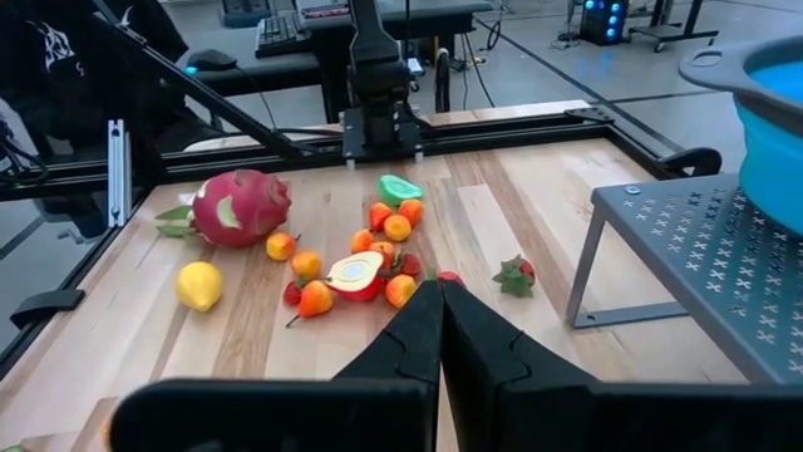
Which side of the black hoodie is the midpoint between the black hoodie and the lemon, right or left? right
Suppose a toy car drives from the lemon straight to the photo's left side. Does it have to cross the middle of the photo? no
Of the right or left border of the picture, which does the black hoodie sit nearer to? left
